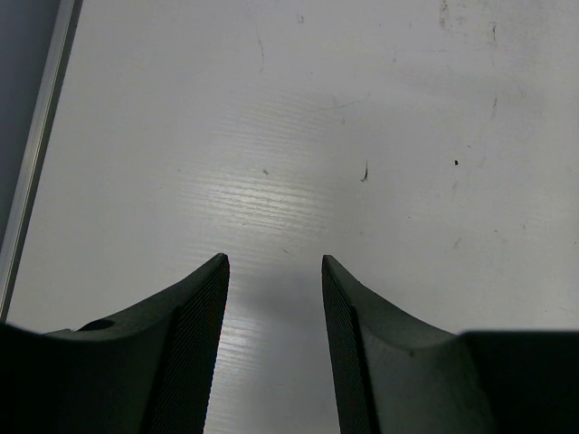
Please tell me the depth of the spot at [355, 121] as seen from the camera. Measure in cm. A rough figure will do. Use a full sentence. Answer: From where the picture was taken, the spot at [355, 121] is about 25cm away.
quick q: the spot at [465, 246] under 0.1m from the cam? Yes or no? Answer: No.
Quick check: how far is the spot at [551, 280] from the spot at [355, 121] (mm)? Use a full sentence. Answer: The real-world distance between the spot at [551, 280] and the spot at [355, 121] is approximately 176mm.
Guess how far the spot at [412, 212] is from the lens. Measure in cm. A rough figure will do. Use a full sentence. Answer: The camera is separated from the spot at [412, 212] by 25cm.
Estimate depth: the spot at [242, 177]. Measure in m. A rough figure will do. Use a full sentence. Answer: From the lens, the spot at [242, 177] is about 0.24m away.
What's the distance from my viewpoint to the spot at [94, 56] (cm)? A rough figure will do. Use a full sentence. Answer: The range from the camera to the spot at [94, 56] is 25cm.
